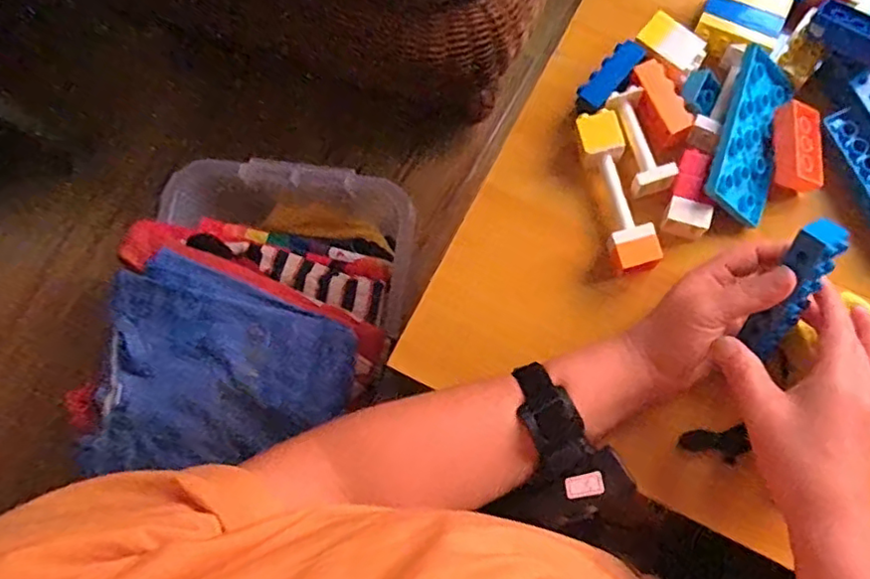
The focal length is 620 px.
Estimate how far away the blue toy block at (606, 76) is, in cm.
50.3
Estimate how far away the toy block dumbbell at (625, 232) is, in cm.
48.7
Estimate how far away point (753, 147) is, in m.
0.483
